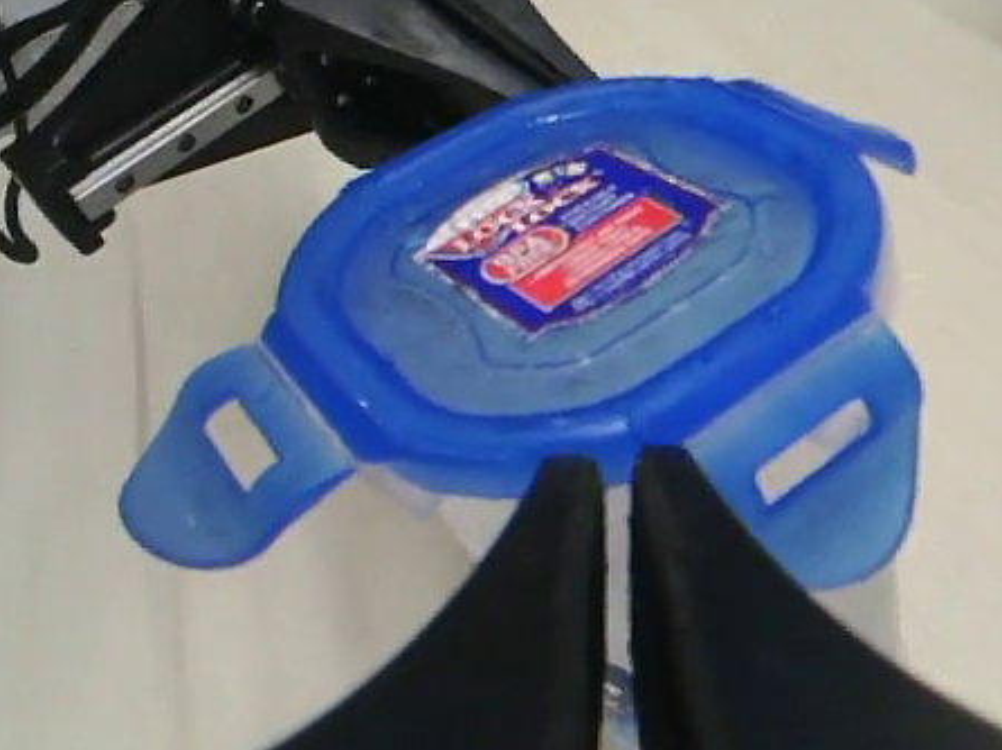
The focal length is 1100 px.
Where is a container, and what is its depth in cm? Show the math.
Pixel: (605, 272)
Opposite edges: (319, 220), (889, 566)
Apparent size = √((889 − 319)² + (566 − 220)²) = 667 px
True size ≈ 10.1 cm
Distance = focal length × true size ÷ apparent size = 1100 × 10.1 ÷ 667 = 16.7 cm
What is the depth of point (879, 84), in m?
0.499
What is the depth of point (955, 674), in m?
0.281
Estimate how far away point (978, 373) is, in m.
0.356
